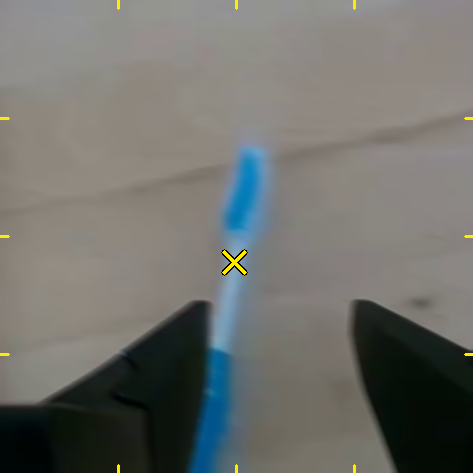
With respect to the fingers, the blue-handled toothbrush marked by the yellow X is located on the left.
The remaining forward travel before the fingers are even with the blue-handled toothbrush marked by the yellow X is 0.030 m.
